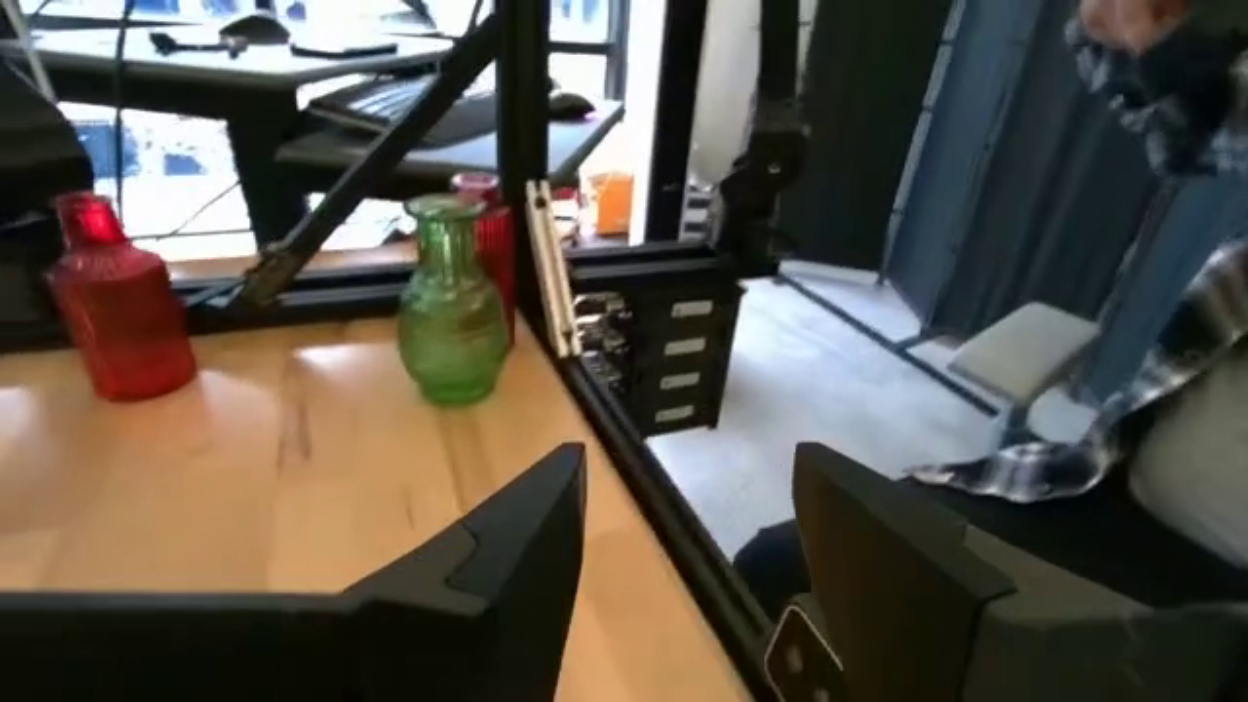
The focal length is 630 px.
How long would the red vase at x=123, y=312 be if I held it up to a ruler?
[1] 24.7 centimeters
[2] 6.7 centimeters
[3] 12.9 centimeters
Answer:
3
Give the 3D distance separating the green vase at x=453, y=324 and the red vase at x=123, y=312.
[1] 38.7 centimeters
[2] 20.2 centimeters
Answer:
2
